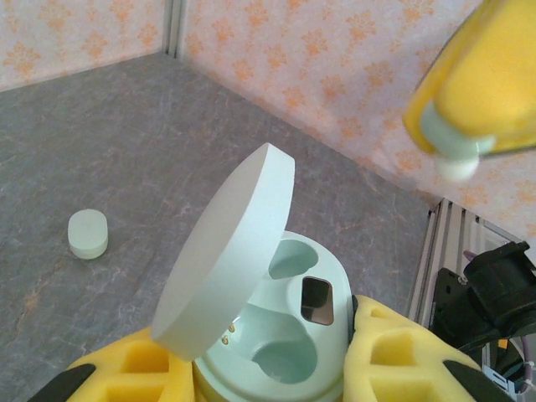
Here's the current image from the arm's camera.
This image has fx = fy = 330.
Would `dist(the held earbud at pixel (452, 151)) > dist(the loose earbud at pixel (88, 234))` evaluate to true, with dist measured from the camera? No.
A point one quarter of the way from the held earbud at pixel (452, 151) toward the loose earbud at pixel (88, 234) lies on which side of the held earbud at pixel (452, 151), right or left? Left.
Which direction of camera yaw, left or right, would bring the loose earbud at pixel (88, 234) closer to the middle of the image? Left.
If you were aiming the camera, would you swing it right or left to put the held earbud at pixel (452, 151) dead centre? Right.
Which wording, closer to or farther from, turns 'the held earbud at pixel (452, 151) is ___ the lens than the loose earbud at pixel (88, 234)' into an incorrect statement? Farther from.
